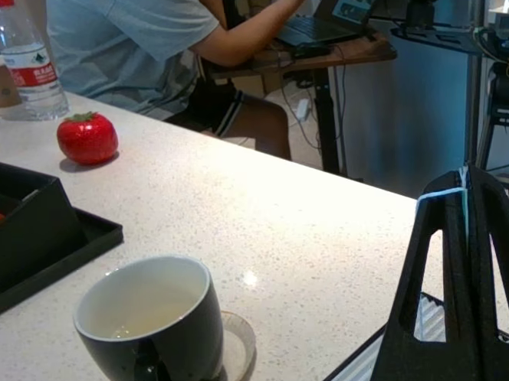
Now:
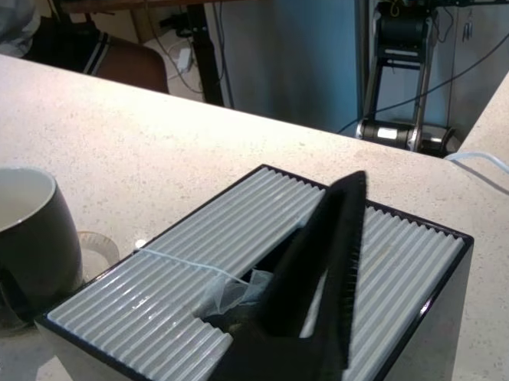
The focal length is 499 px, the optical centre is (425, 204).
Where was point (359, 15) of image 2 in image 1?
[472, 73]
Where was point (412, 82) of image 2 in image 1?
out of view
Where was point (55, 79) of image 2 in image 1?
[204, 147]
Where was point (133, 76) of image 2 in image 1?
[260, 129]
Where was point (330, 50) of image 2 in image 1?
[441, 107]
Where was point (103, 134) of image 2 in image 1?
[243, 204]
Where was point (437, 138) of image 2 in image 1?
out of view
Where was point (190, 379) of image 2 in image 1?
out of view
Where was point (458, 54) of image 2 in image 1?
out of view
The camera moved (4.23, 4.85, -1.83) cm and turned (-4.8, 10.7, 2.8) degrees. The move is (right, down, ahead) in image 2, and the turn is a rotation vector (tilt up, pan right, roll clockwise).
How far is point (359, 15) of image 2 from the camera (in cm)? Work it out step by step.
Same point in image 1: (472, 73)
Lens distortion: small
Corrected for the turn = (472, 73) rotated by (4.8, -10.7, -2.8) degrees = (371, 27)
Disparity in x = 371 - 359 = 12 px
Pixels from centre = 371 - 425 = -54 px
Depth = (focal length * move right - pixels from centre * move ahead) / disparity = (499 * 4.23 - (-54) * (-1.83)) / 12 = (2110.77 - 98.82) / 12 = 2011.95 / 12 = 167.7 cm
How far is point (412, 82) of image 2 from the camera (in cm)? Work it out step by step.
Same point in image 1: out of view, so can't triangulate
Estimated depth ≈ 152.4 cm
